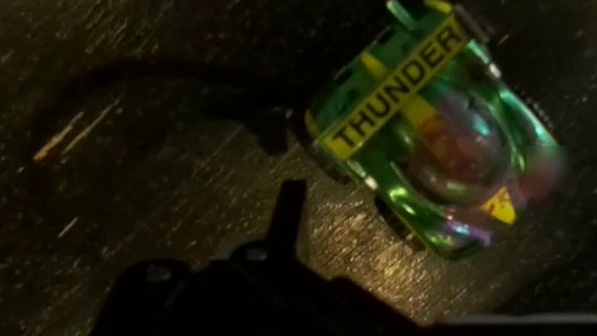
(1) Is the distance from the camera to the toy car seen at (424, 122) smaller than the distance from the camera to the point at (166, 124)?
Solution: yes
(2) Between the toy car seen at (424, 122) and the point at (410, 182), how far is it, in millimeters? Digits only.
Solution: 19
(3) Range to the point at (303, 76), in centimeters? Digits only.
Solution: 18.1
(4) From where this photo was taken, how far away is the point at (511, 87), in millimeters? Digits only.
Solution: 183
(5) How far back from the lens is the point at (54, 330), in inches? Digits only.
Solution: 8.2
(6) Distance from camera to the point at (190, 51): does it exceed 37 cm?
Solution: no
